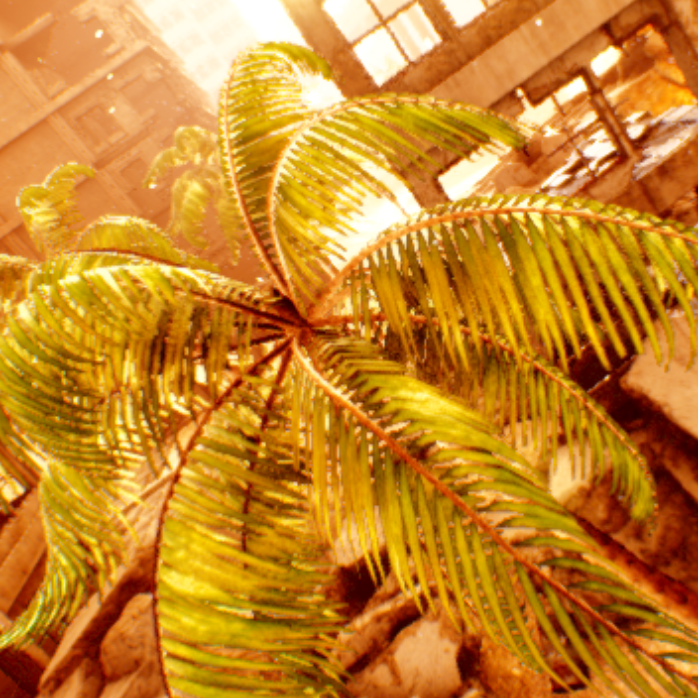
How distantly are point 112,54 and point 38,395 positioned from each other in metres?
30.2

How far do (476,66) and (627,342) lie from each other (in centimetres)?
544

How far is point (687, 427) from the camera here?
8.30 meters

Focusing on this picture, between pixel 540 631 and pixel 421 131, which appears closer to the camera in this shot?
pixel 421 131

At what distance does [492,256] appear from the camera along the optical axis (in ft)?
12.5

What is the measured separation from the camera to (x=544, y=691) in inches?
377

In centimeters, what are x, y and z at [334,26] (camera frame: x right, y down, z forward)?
(-20, -456, 843)

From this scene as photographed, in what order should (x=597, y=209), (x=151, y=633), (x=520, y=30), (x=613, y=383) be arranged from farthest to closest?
(x=151, y=633)
(x=613, y=383)
(x=520, y=30)
(x=597, y=209)

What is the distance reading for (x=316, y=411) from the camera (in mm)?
3766

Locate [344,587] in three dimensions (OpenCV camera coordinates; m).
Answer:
(0.00, 4.22, 12.34)

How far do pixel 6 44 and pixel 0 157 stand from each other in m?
5.01

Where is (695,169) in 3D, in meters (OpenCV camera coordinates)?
(5.55, -2.88, 9.37)

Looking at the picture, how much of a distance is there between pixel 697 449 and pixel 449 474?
7141 millimetres

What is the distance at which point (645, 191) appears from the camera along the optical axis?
940 centimetres

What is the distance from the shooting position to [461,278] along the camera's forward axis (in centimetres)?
393

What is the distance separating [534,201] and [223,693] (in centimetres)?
332

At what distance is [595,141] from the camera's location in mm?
12417

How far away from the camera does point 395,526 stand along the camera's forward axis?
3.34 m

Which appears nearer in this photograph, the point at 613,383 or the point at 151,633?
the point at 613,383

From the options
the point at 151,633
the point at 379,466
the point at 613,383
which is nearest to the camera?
the point at 379,466

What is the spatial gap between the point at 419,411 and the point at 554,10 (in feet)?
25.6

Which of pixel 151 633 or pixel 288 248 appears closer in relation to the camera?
pixel 288 248

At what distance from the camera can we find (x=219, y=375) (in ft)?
14.5
